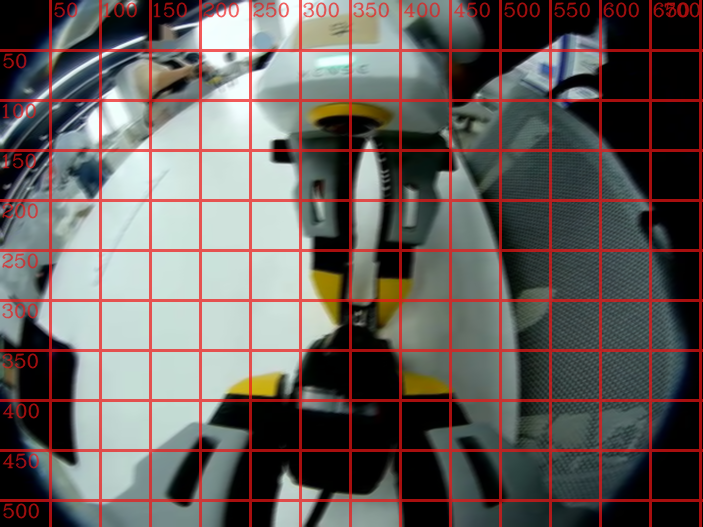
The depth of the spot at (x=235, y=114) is 52 centimetres.
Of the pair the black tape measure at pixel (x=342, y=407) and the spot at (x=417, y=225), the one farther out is the spot at (x=417, y=225).
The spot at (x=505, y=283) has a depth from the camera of 19 centimetres.
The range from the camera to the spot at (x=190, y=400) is 15 centimetres.
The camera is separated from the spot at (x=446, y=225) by 23 centimetres.
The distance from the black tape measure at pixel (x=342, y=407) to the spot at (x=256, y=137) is 47 centimetres.
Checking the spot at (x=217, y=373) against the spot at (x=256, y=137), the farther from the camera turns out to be the spot at (x=256, y=137).
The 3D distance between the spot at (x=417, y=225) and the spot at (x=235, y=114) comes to 69 centimetres.
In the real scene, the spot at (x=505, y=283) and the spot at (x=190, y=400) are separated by 31 centimetres, point to point.
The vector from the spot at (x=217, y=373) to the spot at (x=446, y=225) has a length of 26 centimetres.
